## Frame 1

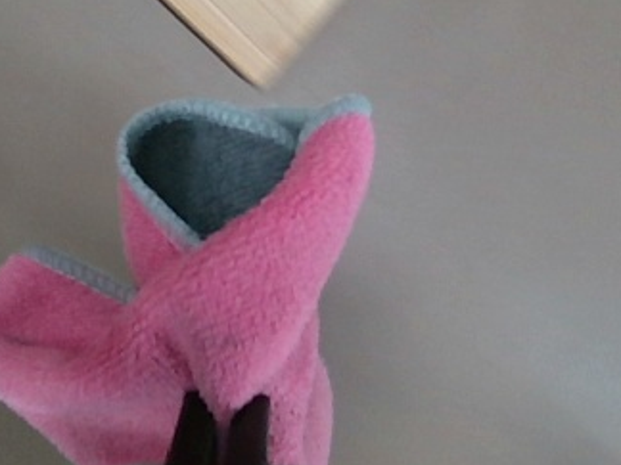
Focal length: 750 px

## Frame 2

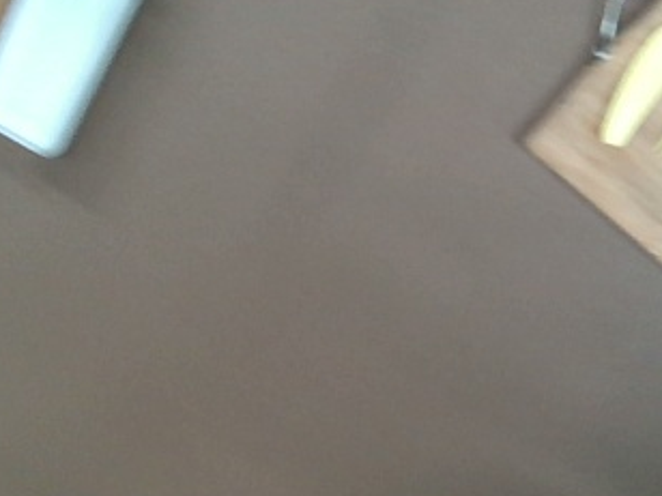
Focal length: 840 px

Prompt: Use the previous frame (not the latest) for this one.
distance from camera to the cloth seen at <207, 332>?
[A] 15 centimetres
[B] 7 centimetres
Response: A

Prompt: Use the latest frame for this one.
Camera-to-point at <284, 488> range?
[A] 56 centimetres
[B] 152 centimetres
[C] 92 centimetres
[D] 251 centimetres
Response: A

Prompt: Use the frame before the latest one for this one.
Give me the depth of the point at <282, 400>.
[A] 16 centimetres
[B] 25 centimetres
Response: A

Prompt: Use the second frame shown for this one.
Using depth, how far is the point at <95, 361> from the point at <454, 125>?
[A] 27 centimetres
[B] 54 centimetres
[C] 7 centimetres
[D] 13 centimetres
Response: A

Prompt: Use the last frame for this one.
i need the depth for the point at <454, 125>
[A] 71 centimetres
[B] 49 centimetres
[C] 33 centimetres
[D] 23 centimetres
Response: B

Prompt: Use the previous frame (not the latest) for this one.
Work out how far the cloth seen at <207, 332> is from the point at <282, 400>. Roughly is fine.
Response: 2 centimetres

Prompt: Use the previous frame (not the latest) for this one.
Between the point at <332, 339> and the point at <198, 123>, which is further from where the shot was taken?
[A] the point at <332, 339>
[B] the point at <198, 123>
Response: A

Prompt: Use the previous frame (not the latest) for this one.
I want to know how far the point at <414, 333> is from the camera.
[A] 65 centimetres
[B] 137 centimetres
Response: A

